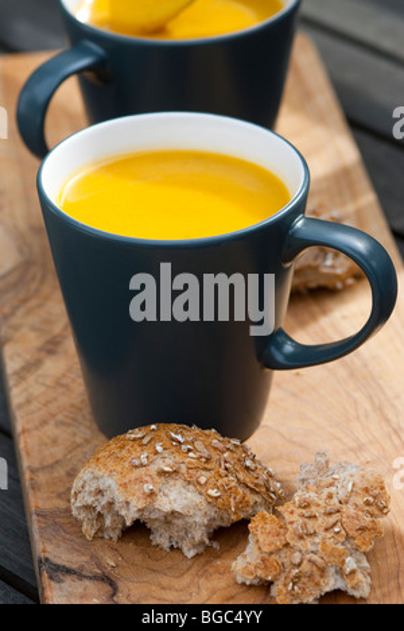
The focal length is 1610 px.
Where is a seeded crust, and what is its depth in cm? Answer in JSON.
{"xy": [171, 487], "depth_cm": 52.2}
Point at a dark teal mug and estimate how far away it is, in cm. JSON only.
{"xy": [202, 343], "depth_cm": 53.5}
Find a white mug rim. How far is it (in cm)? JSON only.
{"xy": [167, 120], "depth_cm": 57.8}
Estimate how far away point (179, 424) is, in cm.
55.7
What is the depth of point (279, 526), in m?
0.51
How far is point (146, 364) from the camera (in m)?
0.54
